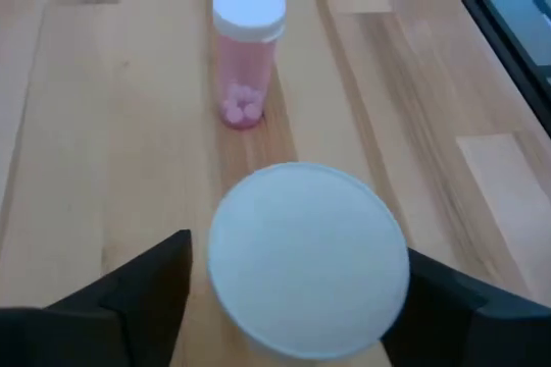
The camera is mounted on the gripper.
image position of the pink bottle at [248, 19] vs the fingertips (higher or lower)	higher
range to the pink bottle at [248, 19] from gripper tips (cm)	8
